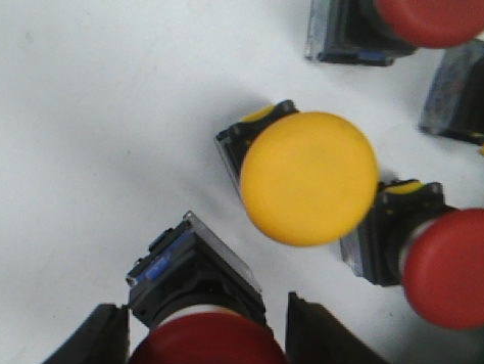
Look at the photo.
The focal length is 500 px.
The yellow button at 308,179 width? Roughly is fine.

38 millimetres

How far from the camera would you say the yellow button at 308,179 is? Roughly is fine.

137 millimetres

